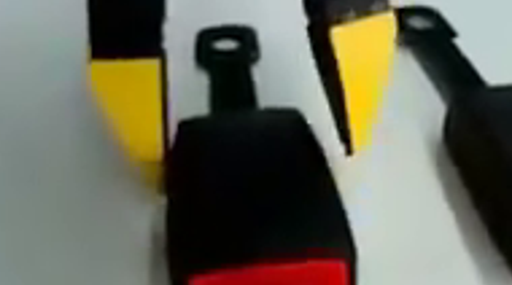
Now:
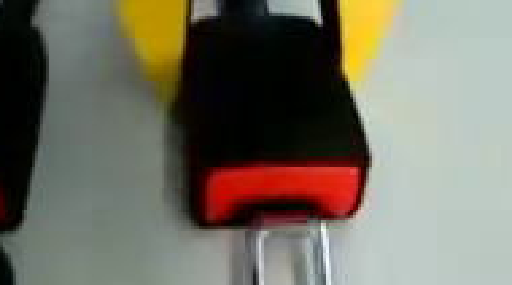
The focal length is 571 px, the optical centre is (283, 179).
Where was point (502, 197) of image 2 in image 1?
out of view
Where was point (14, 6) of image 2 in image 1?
[228, 85]
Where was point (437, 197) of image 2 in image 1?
out of view
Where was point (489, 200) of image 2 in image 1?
out of view
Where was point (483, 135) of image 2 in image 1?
out of view
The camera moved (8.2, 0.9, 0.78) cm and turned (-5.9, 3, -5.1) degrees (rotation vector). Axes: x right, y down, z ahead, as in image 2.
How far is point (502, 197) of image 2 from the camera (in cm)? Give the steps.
Match in image 1: out of view, so can't triangulate
Depth: about 18.5 cm
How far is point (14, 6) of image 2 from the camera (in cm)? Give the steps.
Match in image 1: (228, 85)
Lens distortion: too large to triangulate
Depth: about 21.0 cm
